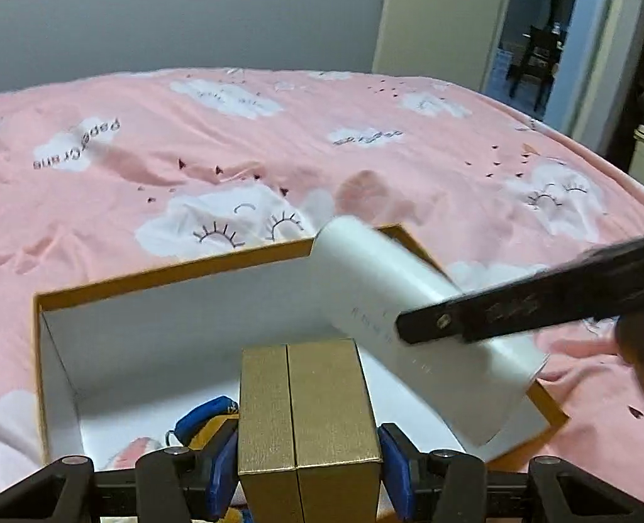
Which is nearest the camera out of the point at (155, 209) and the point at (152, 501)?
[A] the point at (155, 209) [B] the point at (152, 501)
[B]
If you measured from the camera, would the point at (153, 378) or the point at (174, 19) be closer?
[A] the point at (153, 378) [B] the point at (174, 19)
[A]
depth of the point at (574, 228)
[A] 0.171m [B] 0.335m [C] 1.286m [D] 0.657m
[D]
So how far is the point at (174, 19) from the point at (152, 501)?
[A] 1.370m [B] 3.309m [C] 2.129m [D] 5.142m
[C]
